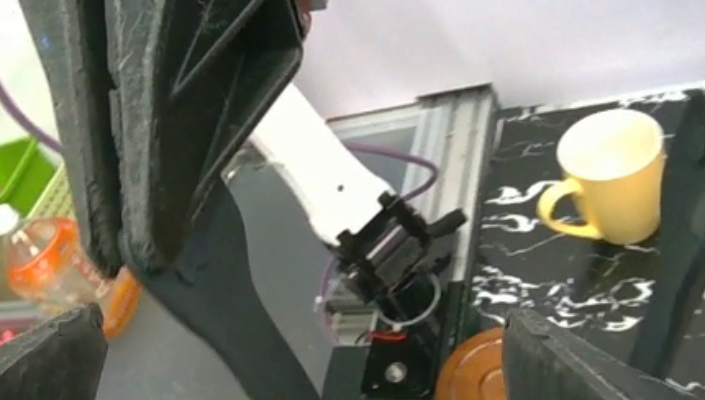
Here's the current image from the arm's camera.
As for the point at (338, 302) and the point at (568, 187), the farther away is the point at (338, 302).
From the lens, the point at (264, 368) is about 181 mm away.
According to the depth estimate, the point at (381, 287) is 594 mm from the camera.
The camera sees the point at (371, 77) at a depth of 902 mm.
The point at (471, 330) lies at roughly 654 mm from the camera.
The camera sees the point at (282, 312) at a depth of 774 mm.
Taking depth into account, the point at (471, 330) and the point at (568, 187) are 158 mm apart.
